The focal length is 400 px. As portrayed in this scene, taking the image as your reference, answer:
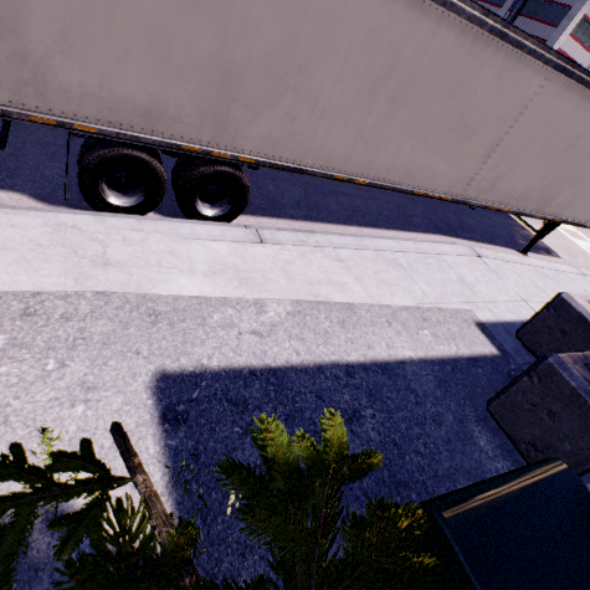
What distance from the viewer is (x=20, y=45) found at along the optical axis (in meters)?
3.61

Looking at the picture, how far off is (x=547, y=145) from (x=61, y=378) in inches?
350

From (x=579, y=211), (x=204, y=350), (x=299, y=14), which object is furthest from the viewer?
(x=579, y=211)

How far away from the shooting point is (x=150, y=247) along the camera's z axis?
4.29 m

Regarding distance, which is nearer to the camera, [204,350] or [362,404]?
[204,350]

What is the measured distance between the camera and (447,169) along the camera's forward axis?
7.13 metres

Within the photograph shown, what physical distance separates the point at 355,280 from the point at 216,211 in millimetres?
2340

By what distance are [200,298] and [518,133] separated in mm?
6634

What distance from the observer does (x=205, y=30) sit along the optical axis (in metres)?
4.09

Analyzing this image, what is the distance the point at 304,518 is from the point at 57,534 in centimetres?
187

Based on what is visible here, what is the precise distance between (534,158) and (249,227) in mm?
5942

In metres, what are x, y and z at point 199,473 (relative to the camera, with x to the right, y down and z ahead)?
(-0.65, 1.19, 2.75)

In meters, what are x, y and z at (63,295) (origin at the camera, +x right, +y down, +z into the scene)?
(-1.94, -0.01, 3.29)

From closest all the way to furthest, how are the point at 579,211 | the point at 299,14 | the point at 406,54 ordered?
the point at 299,14
the point at 406,54
the point at 579,211

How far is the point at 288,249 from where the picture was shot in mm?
5885

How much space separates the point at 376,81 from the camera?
209 inches

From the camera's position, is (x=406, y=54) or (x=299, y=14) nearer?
(x=299, y=14)

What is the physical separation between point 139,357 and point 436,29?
17.8 feet

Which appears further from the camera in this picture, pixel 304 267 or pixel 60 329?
pixel 304 267

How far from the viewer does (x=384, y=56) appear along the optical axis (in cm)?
508

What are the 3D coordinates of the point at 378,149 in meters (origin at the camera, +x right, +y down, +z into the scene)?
(1.32, -2.32, 6.20)

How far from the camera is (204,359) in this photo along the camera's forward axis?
11.3 ft

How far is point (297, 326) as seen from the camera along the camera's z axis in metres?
4.31
